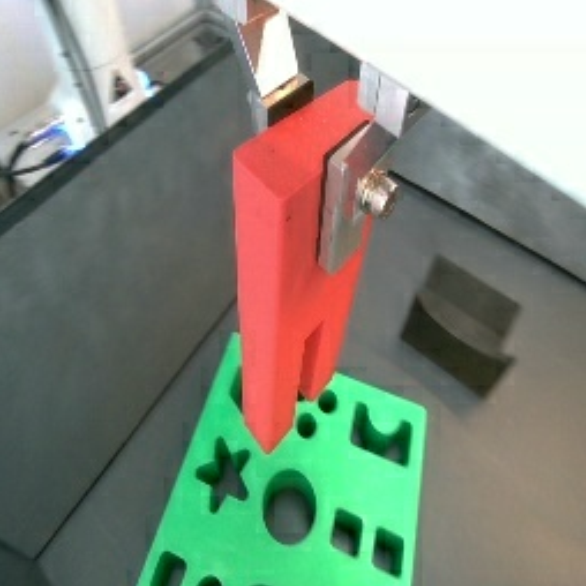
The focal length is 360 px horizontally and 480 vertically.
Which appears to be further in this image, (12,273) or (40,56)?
(40,56)

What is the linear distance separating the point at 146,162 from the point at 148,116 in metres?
0.04

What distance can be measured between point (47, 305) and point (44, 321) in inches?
0.50

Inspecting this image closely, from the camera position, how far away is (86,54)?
0.50 m

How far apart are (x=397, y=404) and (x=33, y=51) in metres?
0.85

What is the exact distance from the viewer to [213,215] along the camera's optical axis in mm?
493

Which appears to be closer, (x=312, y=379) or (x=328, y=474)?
(x=312, y=379)

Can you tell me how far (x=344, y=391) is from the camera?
0.40 m

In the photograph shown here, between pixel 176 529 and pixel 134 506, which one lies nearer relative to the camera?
pixel 176 529

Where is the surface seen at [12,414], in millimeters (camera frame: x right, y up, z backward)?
(-275, -89, -345)

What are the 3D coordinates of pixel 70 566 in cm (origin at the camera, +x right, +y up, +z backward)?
(-22.8, -21.0, -36.0)

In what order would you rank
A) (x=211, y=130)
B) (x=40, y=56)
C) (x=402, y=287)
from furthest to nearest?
1. (x=40, y=56)
2. (x=402, y=287)
3. (x=211, y=130)

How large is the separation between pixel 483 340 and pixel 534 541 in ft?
0.60

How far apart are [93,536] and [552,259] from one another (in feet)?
2.20

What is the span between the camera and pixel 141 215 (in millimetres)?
430

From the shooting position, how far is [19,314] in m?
0.35

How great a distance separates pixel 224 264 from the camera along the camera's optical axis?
0.50 m

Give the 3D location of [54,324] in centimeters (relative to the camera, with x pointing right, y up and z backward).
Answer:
(-24.9, -2.4, -36.9)

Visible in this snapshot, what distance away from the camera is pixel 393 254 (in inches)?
22.23

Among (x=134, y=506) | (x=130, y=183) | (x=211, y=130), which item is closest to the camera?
(x=134, y=506)

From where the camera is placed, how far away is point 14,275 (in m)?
0.35

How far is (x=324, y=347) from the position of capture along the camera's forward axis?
0.21 meters

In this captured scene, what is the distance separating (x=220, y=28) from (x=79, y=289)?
2.647 ft
